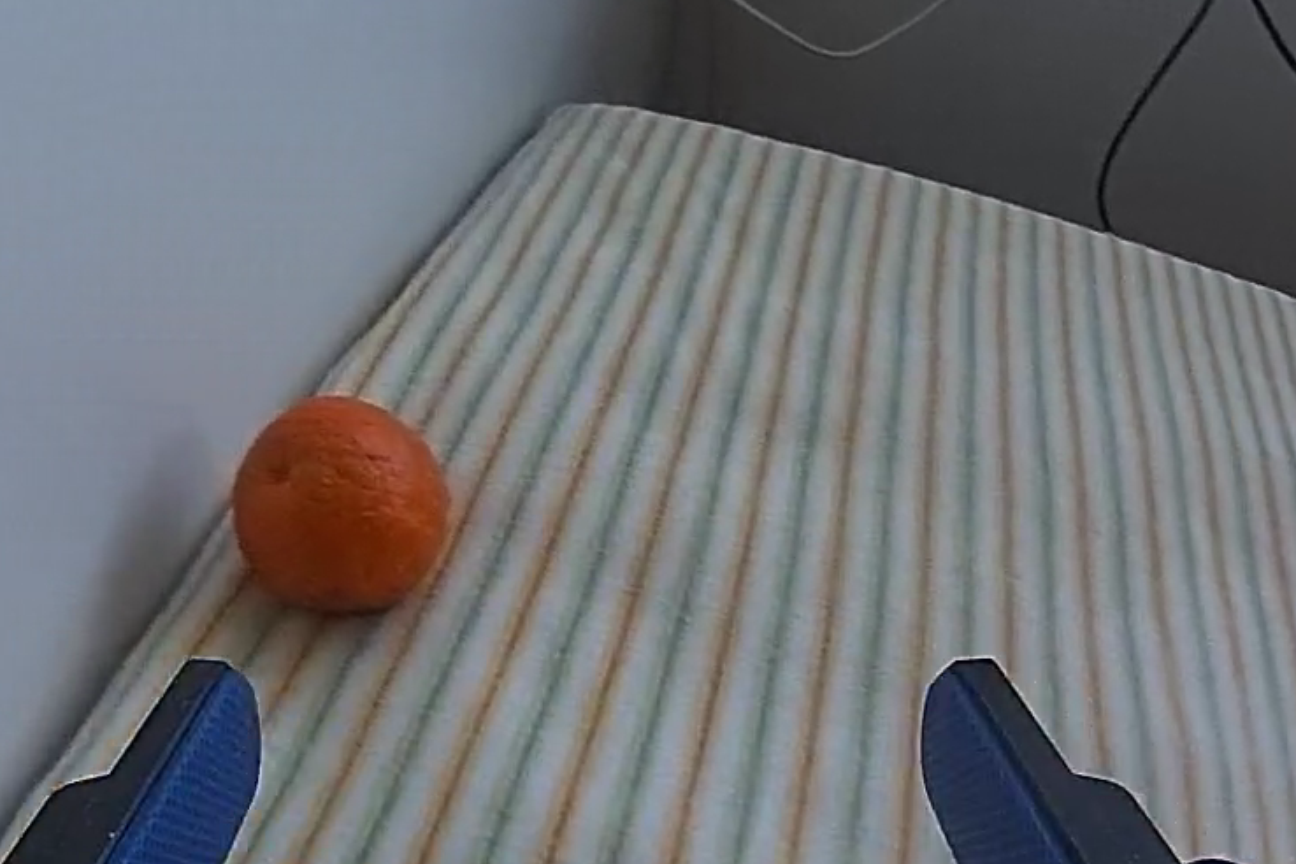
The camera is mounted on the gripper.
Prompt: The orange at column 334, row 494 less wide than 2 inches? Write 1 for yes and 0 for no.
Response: 1

